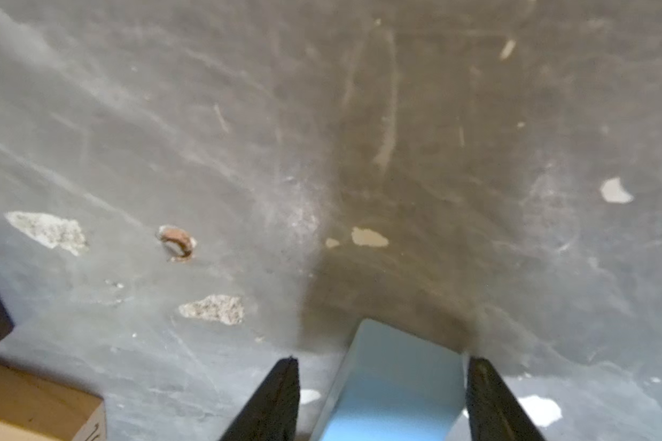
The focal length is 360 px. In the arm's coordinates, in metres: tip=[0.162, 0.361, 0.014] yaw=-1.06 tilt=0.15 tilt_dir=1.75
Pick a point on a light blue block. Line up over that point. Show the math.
Light blue block: pixel (394, 403)
Spot straight below the gripper: (377, 379)
Offset right in the image ≈ 0.005 m
Offset up in the image ≈ 0.003 m
Image right, in the arm's axes = (cos(yaw), sin(yaw)) = (cos(-1.06), sin(-1.06)) = (0.489, -0.872)
Image up, in the arm's axes = (-sin(yaw), cos(yaw)) = (0.872, 0.489)
Move = offset right · image right + offset up · image up = 0.005 · (0.489, -0.872) + 0.003 · (0.872, 0.489) = (0.005, -0.003) m
Target = tip + move = (0.162, 0.361) + (0.005, -0.003) = (0.167, 0.358) m
Length of the move = √(0.005² + (-0.003)²) = 0.006 m
Lined up before moving (within 0.02 m)? 0.006 < 0.02, so yes
